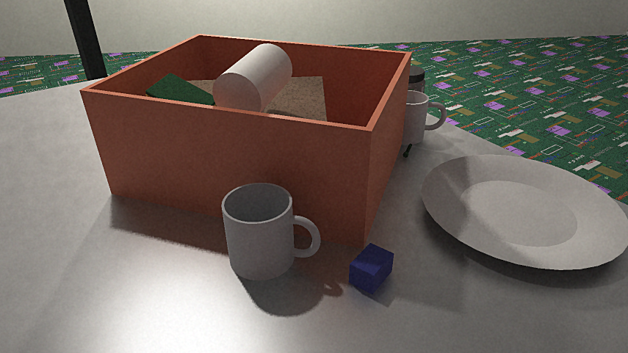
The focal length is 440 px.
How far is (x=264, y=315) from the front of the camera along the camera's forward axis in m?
0.481

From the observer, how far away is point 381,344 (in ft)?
1.477

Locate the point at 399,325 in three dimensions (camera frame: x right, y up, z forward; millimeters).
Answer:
(91, -159, 470)

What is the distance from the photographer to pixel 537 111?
237.4 centimetres

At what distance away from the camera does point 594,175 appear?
183.5 centimetres

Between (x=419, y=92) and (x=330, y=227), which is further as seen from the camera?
(x=419, y=92)

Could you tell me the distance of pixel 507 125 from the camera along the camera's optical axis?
2.227m

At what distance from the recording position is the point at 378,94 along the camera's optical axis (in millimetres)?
766

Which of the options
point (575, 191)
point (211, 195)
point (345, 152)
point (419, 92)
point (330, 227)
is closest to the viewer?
point (345, 152)

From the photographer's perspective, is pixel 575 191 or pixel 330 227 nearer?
pixel 330 227

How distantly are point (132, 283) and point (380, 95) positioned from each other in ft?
1.610

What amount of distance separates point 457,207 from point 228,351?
375 mm

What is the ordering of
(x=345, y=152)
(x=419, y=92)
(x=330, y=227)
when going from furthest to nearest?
(x=419, y=92)
(x=330, y=227)
(x=345, y=152)

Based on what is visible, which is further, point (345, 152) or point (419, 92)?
point (419, 92)

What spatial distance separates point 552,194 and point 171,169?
56.0 centimetres

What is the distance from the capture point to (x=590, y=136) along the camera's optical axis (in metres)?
2.121

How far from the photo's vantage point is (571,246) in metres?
0.563

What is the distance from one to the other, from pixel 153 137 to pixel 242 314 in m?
0.268

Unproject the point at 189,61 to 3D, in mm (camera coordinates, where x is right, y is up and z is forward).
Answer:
(-228, 211, 806)

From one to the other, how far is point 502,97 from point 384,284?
2.328 m

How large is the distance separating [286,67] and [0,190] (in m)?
0.495

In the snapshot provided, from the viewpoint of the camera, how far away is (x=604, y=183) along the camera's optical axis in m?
1.779

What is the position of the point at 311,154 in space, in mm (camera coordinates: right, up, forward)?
(-3, 26, 521)
